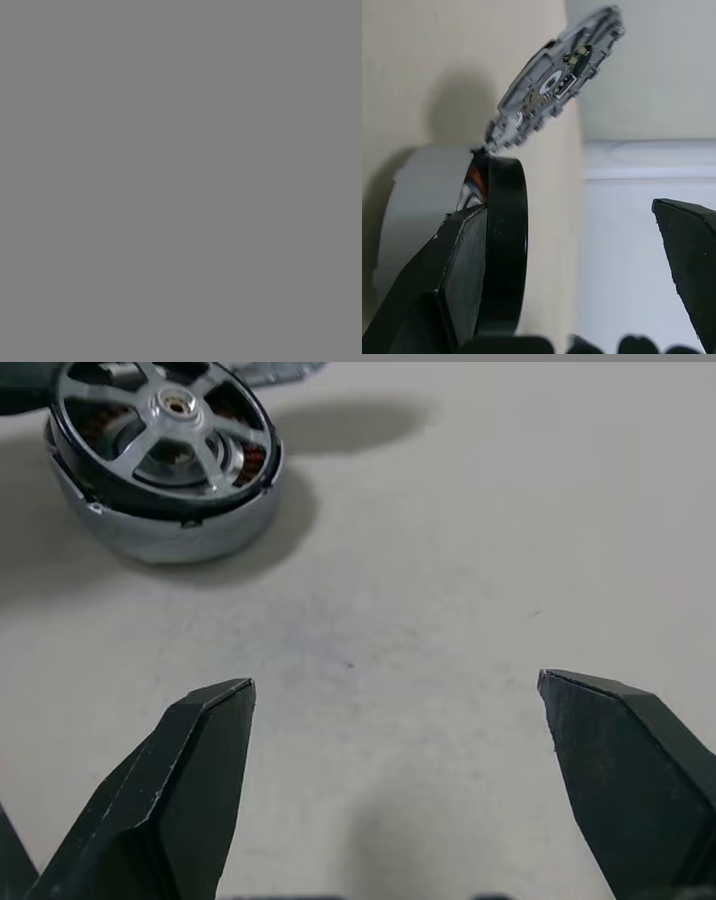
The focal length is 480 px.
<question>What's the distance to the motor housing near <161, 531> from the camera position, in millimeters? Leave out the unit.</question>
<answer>172</answer>
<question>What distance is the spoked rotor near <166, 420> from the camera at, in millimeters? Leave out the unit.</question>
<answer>173</answer>
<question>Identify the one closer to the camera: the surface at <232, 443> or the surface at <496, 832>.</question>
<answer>surface at <496, 832></answer>
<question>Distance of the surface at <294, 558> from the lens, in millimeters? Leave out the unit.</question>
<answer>196</answer>
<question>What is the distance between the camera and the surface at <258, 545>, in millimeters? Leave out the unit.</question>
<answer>200</answer>
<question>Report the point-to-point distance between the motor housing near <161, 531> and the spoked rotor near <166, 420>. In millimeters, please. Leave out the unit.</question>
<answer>41</answer>
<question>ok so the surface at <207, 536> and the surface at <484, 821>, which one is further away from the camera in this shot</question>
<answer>surface at <207, 536></answer>
